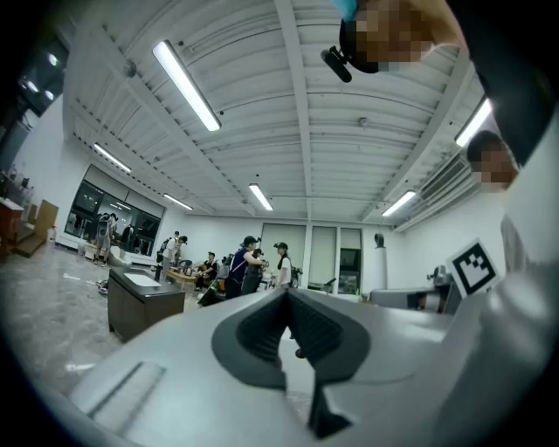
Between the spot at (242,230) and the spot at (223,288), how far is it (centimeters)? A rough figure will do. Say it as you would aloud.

two hundred centimetres

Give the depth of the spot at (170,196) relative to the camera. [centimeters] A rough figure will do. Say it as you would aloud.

three hundred thirteen centimetres

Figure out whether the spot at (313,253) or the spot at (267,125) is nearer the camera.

the spot at (267,125)

